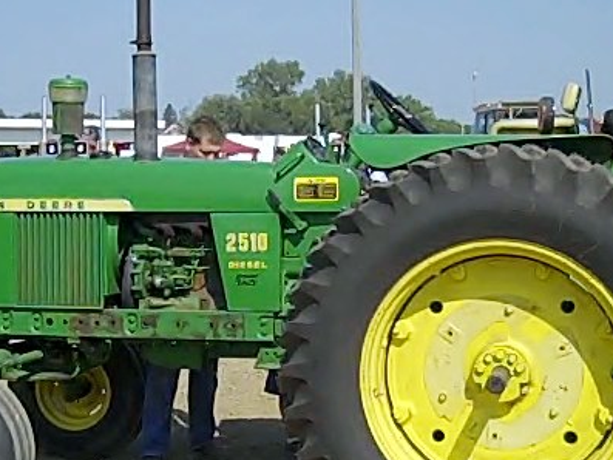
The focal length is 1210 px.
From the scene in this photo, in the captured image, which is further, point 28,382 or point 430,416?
point 28,382

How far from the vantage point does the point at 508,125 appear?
5473 mm

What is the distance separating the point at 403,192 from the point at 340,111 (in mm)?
27043

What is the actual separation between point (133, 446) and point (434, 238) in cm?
275

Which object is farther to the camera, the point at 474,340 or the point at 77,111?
the point at 77,111

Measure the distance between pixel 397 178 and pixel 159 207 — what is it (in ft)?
4.73

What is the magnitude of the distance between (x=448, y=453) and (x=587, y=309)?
71cm

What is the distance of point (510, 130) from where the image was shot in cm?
543

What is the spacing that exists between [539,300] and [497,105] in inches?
495

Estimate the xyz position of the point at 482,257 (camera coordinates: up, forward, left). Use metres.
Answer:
(-0.09, 4.25, -0.62)

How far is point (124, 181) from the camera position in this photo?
530 cm

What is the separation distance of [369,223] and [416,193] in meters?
0.19

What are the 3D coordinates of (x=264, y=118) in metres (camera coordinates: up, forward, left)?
(4.29, 46.24, 1.60)

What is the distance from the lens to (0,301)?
536 cm

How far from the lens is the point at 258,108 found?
4702cm

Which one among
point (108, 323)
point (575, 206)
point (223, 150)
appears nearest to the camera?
point (575, 206)

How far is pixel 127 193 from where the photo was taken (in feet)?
17.4

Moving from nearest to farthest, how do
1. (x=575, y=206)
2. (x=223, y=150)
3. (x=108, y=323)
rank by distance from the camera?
(x=575, y=206) → (x=108, y=323) → (x=223, y=150)

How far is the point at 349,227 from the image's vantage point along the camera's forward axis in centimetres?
418

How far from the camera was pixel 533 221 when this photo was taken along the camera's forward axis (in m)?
4.09

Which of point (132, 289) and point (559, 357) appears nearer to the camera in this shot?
point (559, 357)

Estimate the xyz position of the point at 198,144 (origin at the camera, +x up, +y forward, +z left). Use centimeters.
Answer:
(45, 638, 57)

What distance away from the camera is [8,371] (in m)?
5.28
